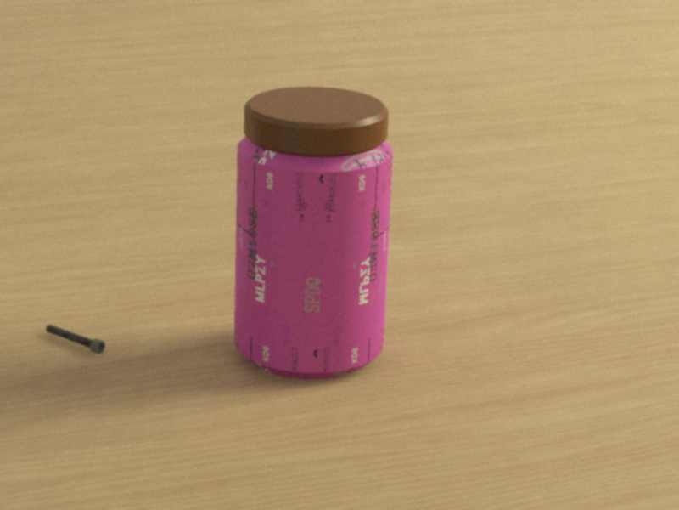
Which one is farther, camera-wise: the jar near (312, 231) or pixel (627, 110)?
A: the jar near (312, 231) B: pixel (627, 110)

B

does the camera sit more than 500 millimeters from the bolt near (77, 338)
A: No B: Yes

B

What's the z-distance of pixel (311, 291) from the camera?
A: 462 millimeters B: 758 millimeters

B

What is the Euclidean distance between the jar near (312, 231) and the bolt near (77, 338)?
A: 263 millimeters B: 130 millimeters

B

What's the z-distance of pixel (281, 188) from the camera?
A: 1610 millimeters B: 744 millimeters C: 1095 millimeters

B

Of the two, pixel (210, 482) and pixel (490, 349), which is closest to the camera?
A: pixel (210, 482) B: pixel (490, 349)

A

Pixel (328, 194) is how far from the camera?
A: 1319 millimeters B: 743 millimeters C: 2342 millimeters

B

